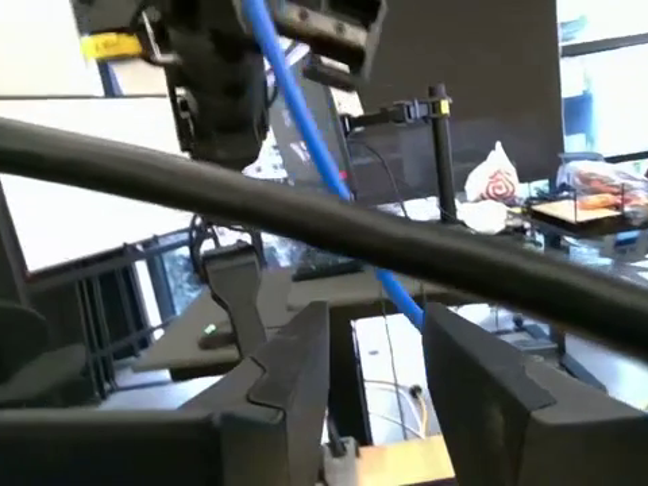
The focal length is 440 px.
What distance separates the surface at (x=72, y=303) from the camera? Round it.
2.5 m
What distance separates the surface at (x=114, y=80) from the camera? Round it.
3.0 m
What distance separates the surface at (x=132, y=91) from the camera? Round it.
3.0 m
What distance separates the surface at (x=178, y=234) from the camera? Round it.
3.0 m
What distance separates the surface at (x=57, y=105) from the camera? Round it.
2.3 m
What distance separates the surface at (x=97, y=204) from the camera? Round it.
2.6 m
